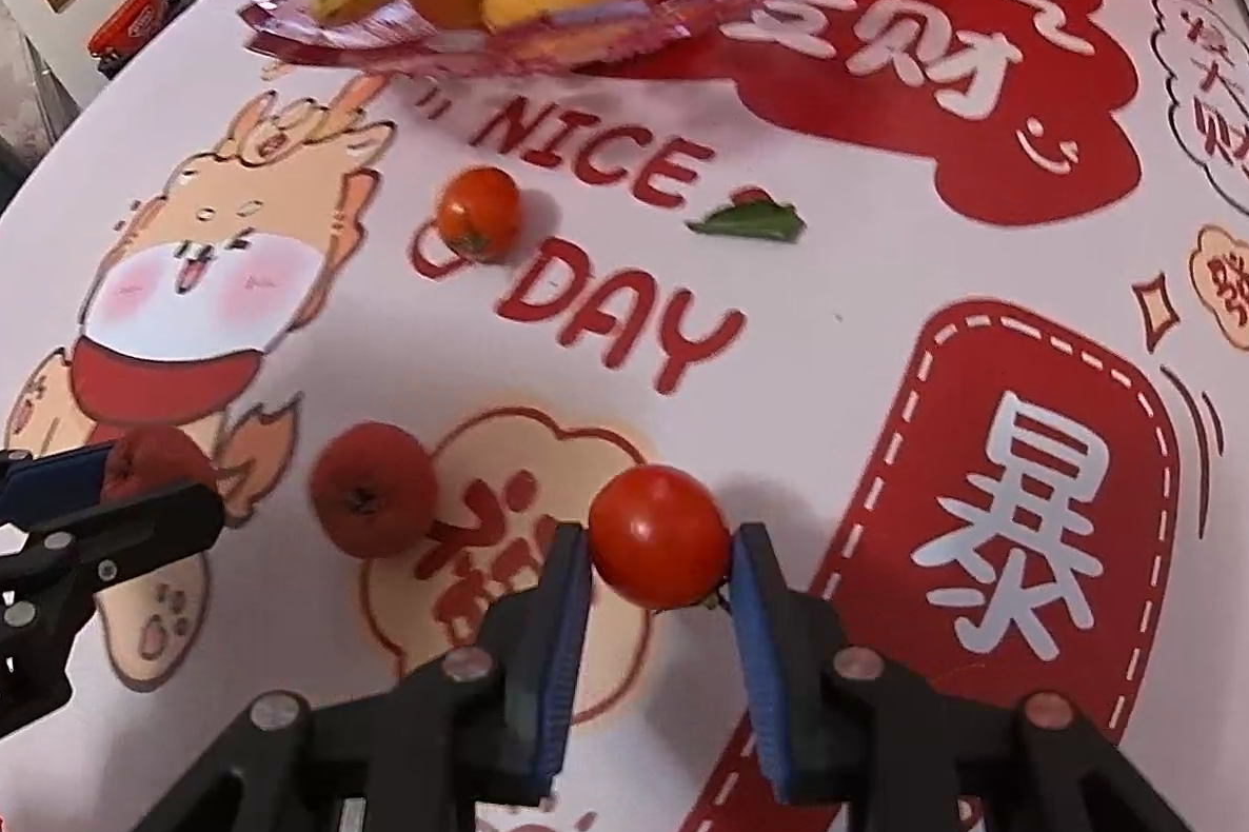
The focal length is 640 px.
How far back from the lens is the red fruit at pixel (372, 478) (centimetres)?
14 cm
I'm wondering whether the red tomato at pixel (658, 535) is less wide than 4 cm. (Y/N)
Y
